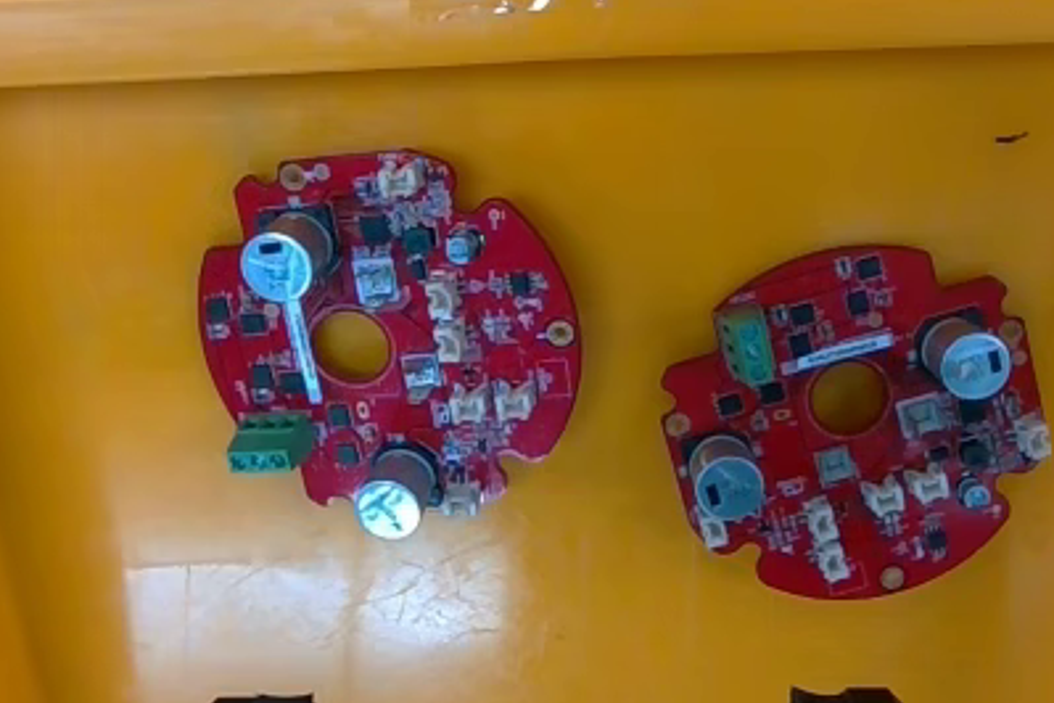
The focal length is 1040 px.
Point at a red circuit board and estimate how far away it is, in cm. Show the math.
Location: (883, 310)
Opposite edges: (674, 463), (1037, 382)
Size in the image = √((1037 - 674)² + (463 - 382)²) = 372 px
True size ≈ 9.2 cm
Distance from the camera = focal length × true size / size in the image = 1040 × 9.2 / 372 = 25.7 cm
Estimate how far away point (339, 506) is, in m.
0.271
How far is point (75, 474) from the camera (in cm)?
26.6
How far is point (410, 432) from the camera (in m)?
0.252
